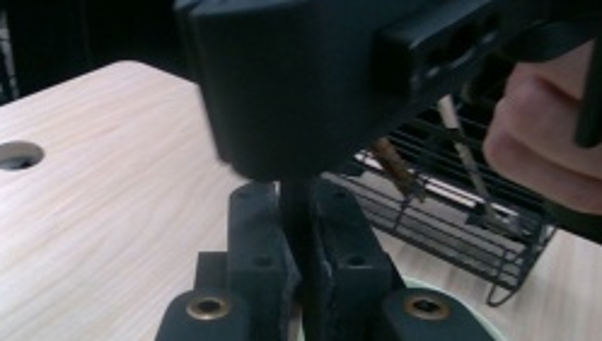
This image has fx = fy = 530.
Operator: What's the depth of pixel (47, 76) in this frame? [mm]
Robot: 1511 millimeters.
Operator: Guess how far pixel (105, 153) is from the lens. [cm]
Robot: 48.5 centimeters.
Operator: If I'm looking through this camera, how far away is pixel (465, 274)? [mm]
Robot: 438 millimeters.
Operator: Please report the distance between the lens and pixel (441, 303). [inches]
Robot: 3.0 inches.
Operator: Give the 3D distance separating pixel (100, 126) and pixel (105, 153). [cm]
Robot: 5.0 centimeters.
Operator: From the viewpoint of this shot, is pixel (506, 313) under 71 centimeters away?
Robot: Yes.
